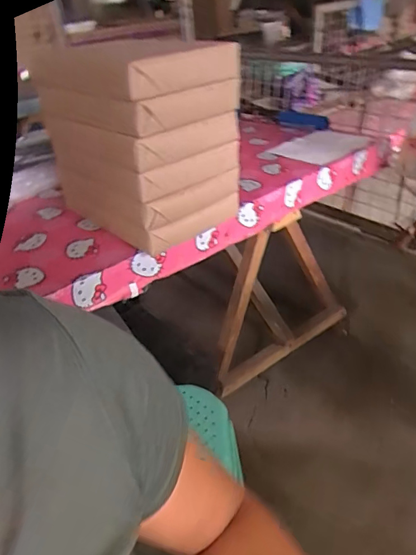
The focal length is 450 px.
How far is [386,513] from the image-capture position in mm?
1376

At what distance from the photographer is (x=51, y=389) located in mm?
176

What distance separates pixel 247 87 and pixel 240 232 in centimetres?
125.2

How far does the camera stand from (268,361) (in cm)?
152.3

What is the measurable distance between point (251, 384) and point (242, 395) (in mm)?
55

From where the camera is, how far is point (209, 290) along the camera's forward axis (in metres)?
1.904

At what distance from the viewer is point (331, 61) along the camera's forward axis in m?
2.471

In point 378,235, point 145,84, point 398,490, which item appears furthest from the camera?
point 378,235

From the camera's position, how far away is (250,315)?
171.3 cm

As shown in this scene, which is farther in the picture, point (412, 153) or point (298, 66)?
point (298, 66)

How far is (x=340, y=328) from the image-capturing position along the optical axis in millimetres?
1965

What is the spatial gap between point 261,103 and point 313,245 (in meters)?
0.745

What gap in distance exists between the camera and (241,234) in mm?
1172

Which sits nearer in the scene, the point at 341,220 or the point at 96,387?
the point at 96,387

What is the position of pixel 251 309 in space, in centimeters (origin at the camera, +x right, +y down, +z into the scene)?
(16.8, 12.1, 170.5)

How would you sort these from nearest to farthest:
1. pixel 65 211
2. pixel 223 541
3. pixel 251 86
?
1. pixel 223 541
2. pixel 65 211
3. pixel 251 86

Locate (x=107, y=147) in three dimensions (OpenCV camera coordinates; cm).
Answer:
(-20.1, -26.0, 89.3)

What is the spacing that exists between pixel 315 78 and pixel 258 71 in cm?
29.9

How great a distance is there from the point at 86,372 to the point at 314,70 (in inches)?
89.83

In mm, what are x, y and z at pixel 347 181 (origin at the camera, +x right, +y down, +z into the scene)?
(428, -294, 1364)

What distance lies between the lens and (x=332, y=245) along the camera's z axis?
5.990ft

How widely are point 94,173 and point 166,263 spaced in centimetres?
25.7

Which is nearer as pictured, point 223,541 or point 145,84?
point 223,541
